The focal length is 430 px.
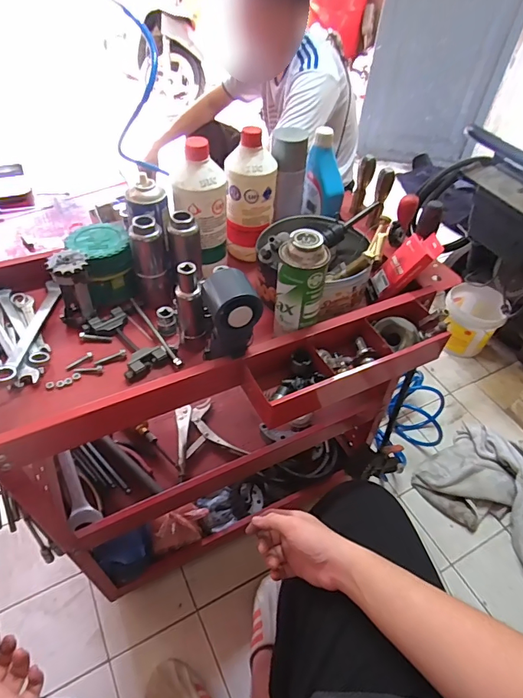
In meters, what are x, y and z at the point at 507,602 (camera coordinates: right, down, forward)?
(0.605, 0.623, 1.060)

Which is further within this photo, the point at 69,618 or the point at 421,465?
the point at 421,465

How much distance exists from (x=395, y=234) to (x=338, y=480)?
65.0 centimetres

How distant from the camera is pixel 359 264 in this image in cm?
67.2

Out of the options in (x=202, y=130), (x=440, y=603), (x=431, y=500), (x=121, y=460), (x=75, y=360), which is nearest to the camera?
(x=440, y=603)

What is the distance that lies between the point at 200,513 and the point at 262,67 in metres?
1.430

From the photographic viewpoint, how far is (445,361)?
1.615m

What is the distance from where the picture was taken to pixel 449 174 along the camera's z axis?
1.364 m

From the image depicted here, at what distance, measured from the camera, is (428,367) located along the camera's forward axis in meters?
1.585

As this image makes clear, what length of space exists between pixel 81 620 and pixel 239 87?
1.714m

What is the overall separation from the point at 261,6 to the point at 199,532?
1.500m

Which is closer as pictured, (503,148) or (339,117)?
(503,148)

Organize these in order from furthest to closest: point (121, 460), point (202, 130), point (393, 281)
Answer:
point (202, 130) > point (121, 460) > point (393, 281)

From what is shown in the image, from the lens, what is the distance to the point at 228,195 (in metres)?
0.742

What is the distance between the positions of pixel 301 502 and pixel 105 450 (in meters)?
0.511

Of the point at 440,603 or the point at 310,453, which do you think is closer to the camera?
the point at 440,603

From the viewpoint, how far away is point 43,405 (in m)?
0.584

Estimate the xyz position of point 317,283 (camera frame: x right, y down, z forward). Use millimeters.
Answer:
(74, -87, 569)

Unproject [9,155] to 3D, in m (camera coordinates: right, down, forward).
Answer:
(-1.297, -0.994, 2.218)

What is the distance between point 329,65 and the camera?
125.1 centimetres

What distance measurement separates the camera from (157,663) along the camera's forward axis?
934mm

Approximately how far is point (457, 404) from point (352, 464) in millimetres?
564

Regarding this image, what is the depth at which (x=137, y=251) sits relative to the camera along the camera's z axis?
25.28 inches
